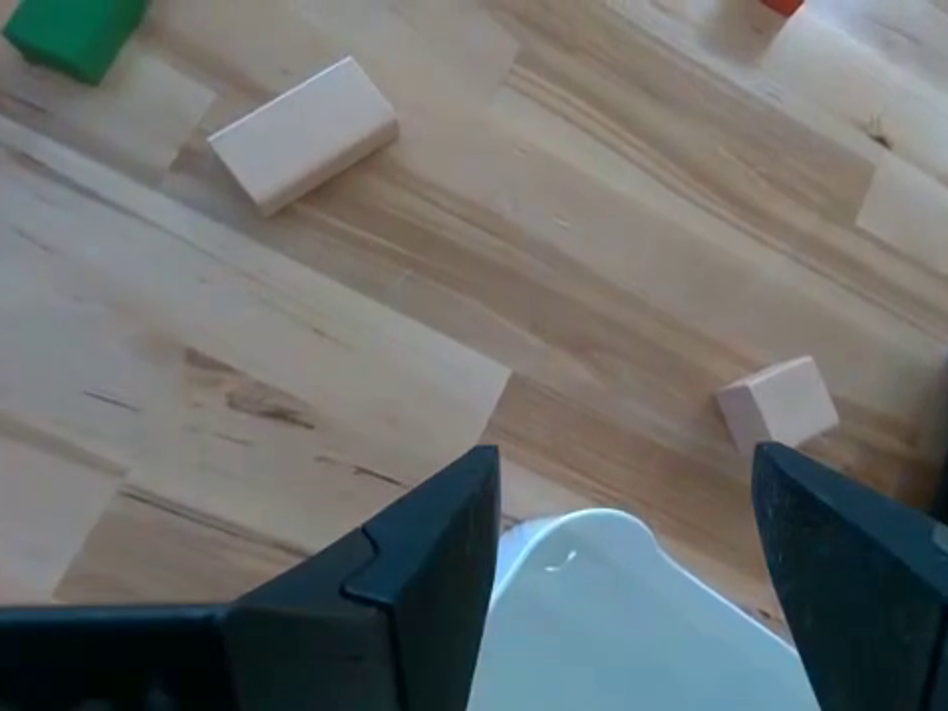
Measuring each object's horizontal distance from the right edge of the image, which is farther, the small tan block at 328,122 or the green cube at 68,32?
The green cube
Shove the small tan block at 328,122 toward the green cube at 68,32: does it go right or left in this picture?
Left
